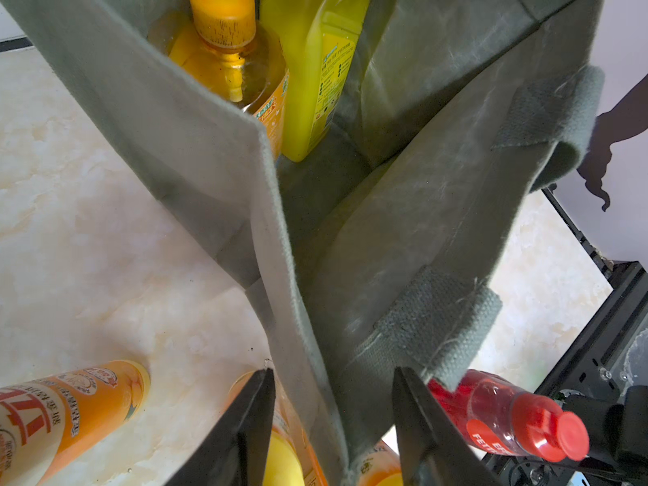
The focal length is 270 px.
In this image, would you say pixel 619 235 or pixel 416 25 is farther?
pixel 619 235

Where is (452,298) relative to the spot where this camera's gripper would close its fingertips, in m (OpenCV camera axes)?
(0.050, -0.026, 0.015)

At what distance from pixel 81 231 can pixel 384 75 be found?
0.355 m

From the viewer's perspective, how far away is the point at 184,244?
32.2 cm

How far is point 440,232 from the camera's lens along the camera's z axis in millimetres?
135

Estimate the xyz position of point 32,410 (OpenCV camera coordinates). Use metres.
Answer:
(-0.145, 0.078, 0.142)

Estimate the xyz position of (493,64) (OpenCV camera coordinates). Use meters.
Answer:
(0.110, -0.109, 0.170)

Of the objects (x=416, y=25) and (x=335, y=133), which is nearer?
(x=416, y=25)

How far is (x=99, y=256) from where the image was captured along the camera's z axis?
300mm

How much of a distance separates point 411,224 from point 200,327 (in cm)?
25.9

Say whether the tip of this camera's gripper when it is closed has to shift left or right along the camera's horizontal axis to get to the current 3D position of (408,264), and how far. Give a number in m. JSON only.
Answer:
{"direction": "right", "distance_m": 0.040}

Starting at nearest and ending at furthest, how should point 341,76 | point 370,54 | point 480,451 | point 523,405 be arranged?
point 523,405
point 370,54
point 341,76
point 480,451

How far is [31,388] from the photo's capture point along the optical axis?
0.154m

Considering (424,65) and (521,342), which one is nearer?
(424,65)

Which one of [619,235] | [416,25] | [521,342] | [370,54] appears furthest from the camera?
[619,235]

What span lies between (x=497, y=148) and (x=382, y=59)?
0.163 m

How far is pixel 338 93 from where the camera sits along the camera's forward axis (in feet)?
1.021

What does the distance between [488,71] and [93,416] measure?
0.328 m

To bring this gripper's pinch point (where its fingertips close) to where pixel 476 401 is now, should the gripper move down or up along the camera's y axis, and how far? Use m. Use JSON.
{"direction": "down", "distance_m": 0.054}

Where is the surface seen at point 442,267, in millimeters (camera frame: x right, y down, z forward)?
(54, 10, 123)

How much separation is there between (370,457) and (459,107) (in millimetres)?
209

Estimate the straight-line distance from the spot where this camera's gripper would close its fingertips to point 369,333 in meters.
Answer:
0.035

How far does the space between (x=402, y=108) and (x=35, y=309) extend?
1.328 feet

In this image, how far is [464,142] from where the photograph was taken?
153 millimetres

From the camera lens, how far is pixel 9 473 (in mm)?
121

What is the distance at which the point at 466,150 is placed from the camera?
0.489 ft

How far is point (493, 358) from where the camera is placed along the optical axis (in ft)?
1.238
